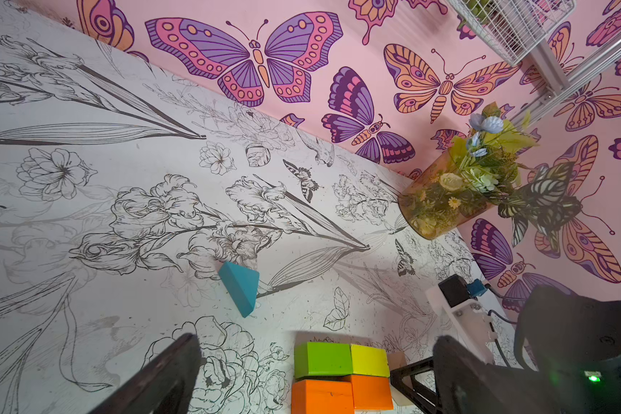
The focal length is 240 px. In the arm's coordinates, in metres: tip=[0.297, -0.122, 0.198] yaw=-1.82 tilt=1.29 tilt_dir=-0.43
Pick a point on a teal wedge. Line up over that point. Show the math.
Teal wedge: at (240, 288)
Where the gripper would land: (200, 411)
Error right in the picture ≈ 0.003 m
Error up in the picture ≈ 0.096 m
Picture right, in the arm's axes = (cos(yaw), sin(yaw)) = (cos(-1.82), sin(-1.82)) = (-0.247, -0.969)
Picture up, in the arm's axes = (-sin(yaw), cos(yaw)) = (0.969, -0.247)
Move = error right × picture right + error up × picture up = 0.003 × (-0.247, -0.969) + 0.096 × (0.969, -0.247) = (0.092, -0.027) m
Target = tip + move = (0.297, -0.122) + (0.092, -0.027) = (0.389, -0.149) m
Length of the move = √(0.092² + (-0.027)²) = 0.096 m
Lined up already (within 0.02 m)? 0.096 ≥ 0.02, so no
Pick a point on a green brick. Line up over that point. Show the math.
Green brick: at (323, 359)
Where the gripper would land: (200, 411)
Error right in the picture ≈ 0.108 m
Error up in the picture ≈ 0.047 m
Picture right, in the arm's axes = (cos(yaw), sin(yaw)) = (cos(-1.82), sin(-1.82)) = (-0.247, -0.969)
Picture up, in the arm's axes = (-sin(yaw), cos(yaw)) = (0.969, -0.247)
Move = error right × picture right + error up × picture up = 0.108 × (-0.247, -0.969) + 0.047 × (0.969, -0.247) = (0.019, -0.116) m
Target = tip + move = (0.297, -0.122) + (0.019, -0.116) = (0.316, -0.238) m
Length of the move = √(0.019² + (-0.116)²) = 0.118 m
Lined up already (within 0.02 m)? 0.118 ≥ 0.02, so no
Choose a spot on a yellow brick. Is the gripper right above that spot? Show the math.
Yellow brick: at (370, 360)
Where the gripper would land: (200, 411)
Error right in the picture ≈ 0.177 m
Error up in the picture ≈ 0.054 m
Picture right, in the arm's axes = (cos(yaw), sin(yaw)) = (cos(-1.82), sin(-1.82)) = (-0.247, -0.969)
Picture up, in the arm's axes = (-sin(yaw), cos(yaw)) = (0.969, -0.247)
Move = error right × picture right + error up × picture up = 0.177 × (-0.247, -0.969) + 0.054 × (0.969, -0.247) = (0.009, -0.185) m
Target = tip + move = (0.297, -0.122) + (0.009, -0.185) = (0.306, -0.307) m
Length of the move = √(0.009² + (-0.185)²) = 0.185 m
Lined up (within 0.02 m)? 0.185 ≥ 0.02, so no
